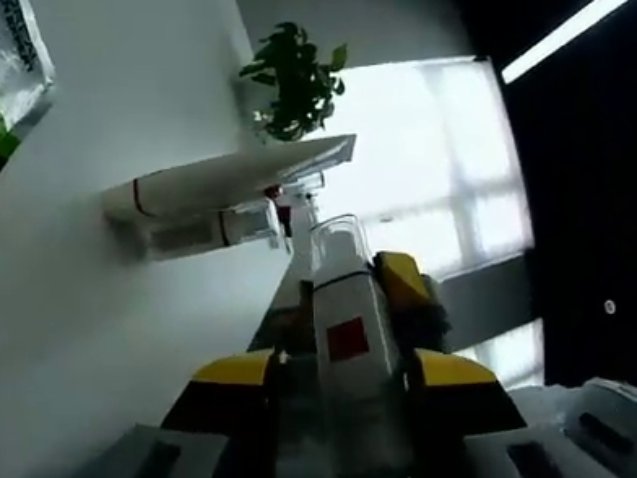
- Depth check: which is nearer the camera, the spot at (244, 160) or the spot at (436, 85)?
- Should be the spot at (244, 160).
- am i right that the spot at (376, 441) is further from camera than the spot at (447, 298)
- no
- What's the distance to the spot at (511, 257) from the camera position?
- Looks like 2.6 m.
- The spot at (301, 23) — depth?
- The camera is 2.3 m from the spot at (301, 23).
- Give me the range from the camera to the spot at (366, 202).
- It's roughly 2.5 m from the lens.
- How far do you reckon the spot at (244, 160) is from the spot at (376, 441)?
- Estimated: 0.2 m.
